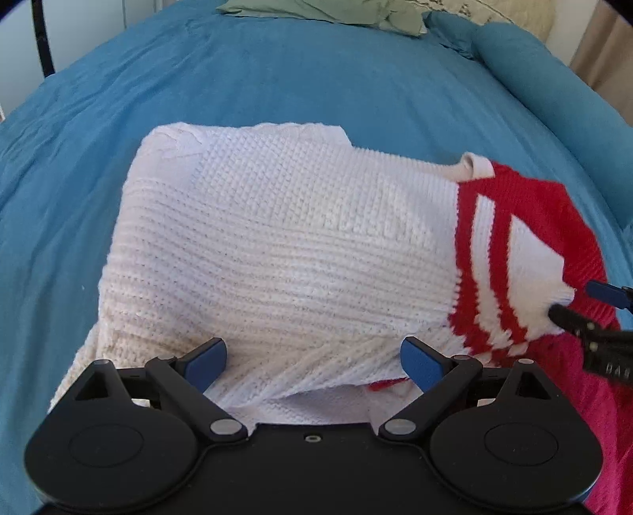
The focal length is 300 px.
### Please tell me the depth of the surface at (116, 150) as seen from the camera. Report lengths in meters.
The camera sees the surface at (116, 150) at a depth of 0.235 m.

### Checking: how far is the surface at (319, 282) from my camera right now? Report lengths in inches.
The z-distance from the camera to the surface at (319, 282) is 6.5 in.

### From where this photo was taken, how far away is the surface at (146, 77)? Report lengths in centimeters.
Along the camera's viewing axis, the surface at (146, 77) is 32.4 cm out.

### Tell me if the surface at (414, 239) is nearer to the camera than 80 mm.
No.

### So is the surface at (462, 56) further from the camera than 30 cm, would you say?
Yes.

